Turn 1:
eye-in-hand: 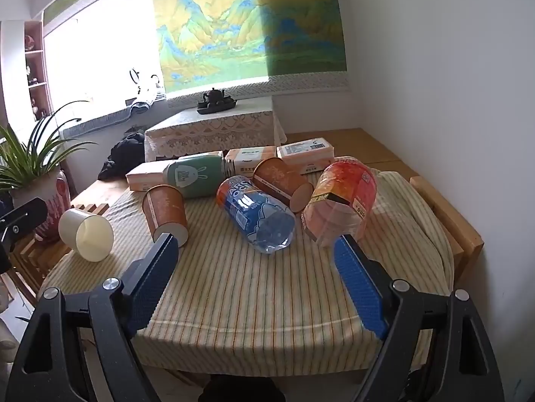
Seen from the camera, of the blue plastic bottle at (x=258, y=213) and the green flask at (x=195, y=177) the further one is the green flask.
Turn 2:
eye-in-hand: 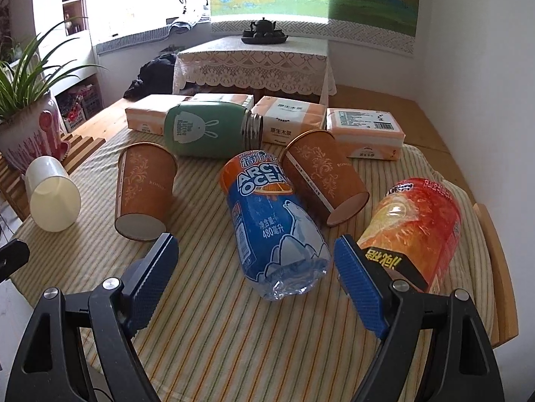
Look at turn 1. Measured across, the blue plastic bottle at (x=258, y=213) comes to 5.9 cm.
